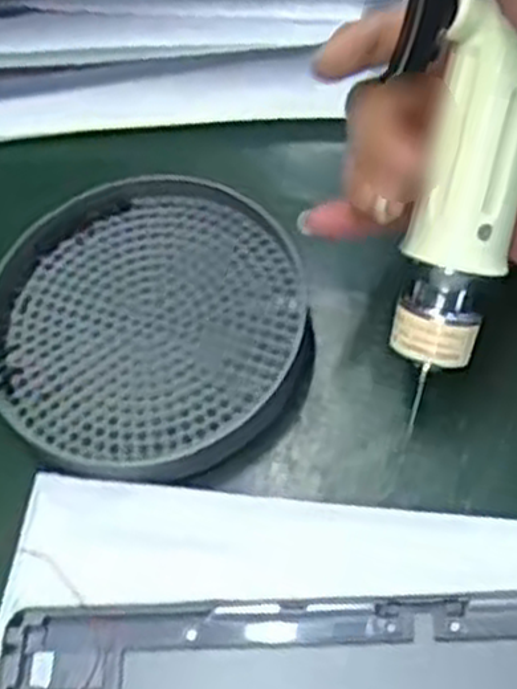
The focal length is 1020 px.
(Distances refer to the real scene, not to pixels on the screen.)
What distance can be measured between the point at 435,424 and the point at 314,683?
3.63 inches

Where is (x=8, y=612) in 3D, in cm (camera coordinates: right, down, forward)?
(-7.6, 8.2, 32.8)

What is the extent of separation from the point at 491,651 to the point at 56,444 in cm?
15.6

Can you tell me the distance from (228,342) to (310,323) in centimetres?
3.1

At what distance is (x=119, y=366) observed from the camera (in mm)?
368

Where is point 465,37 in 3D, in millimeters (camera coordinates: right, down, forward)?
(62, -92, 296)

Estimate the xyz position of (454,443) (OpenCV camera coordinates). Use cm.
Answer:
(6.6, 3.3, 34.2)

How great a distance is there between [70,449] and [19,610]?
53mm

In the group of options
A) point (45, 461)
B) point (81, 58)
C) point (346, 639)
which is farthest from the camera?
point (81, 58)

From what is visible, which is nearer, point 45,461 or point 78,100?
point 45,461

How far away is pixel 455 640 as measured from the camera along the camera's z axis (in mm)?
312

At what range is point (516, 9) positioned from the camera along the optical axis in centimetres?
27.2

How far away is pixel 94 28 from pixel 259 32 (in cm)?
6.8

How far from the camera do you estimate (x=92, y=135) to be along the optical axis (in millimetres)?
423

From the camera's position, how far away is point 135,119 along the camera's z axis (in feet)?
1.408

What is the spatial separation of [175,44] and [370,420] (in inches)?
6.85

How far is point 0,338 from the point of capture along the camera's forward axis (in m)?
0.376

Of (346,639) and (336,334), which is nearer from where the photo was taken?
(346,639)

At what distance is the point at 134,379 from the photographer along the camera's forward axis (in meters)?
0.364

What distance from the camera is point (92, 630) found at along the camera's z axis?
0.326m

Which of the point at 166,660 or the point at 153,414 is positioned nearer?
the point at 166,660

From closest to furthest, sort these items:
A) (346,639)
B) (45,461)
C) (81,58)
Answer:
(346,639) → (45,461) → (81,58)

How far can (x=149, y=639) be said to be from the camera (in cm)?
32.4
